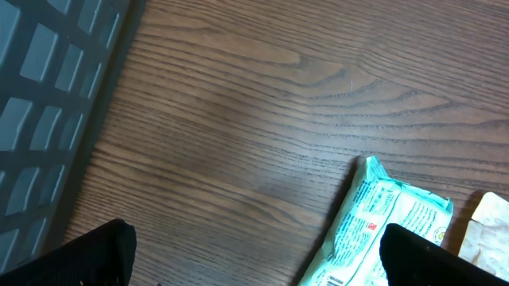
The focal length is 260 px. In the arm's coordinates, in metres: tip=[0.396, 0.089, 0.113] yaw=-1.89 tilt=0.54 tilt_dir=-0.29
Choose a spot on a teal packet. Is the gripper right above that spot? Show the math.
Teal packet: at (384, 202)
Spot straight below the gripper: (256, 196)
Offset right in the image ≈ 0.092 m
Offset up in the image ≈ 0.000 m
Image right, in the arm's axes = (cos(yaw), sin(yaw)) = (cos(-1.89), sin(-1.89)) = (-0.314, -0.949)
Image up, in the arm's axes = (-sin(yaw), cos(yaw)) = (0.949, -0.314)
Move = offset right * image right + offset up * image up = 0.092 * (-0.314, -0.949) + 0.000 * (0.949, -0.314) = (-0.029, -0.087) m
Goal = tip + move = (0.396, 0.089) + (-0.029, -0.087) = (0.367, 0.002) m
Distance to move = sqrt((-0.029)^2 + (-0.087)^2) = 0.092 m
Lined up (within 0.02 m)? 0.092 >= 0.02, so no
